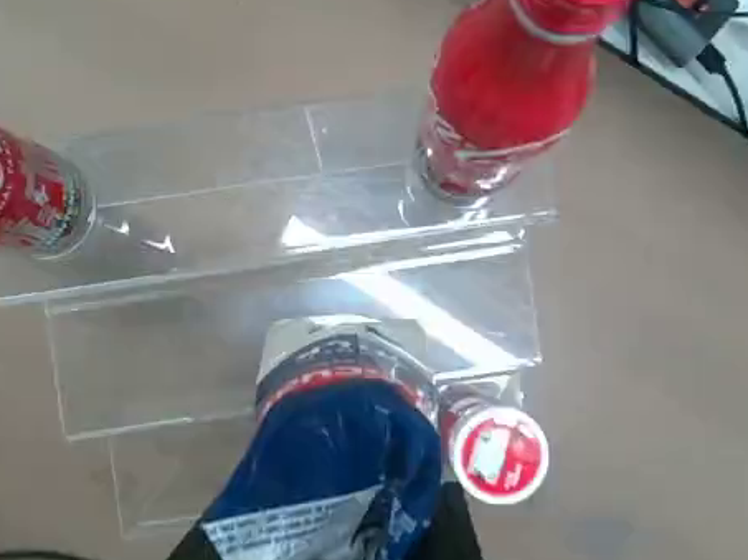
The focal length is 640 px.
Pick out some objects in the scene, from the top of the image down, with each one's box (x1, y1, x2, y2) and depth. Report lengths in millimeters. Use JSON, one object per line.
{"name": "clear plastic sheet", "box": [46, 231, 540, 439], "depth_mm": 377}
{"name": "clear plastic sheet", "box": [107, 373, 523, 539], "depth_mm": 464}

